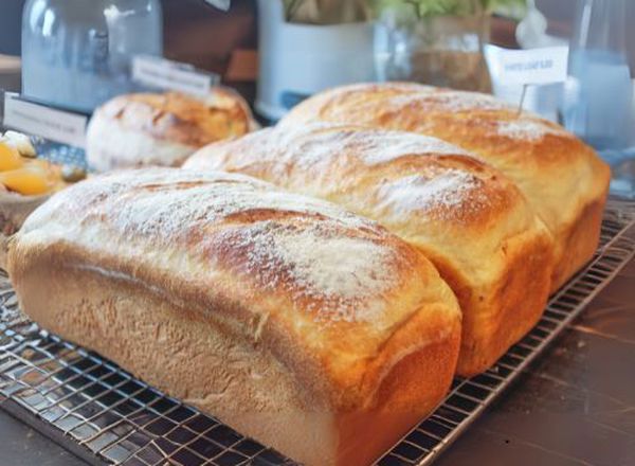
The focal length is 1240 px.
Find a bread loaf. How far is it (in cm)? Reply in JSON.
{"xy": [419, 213], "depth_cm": 72.6}
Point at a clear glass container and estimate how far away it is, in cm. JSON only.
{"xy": [433, 49], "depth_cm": 108.9}
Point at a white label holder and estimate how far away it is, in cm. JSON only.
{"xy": [171, 75], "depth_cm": 93.5}
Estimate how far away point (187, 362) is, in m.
0.671
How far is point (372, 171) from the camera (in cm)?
76.4
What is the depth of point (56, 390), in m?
0.692
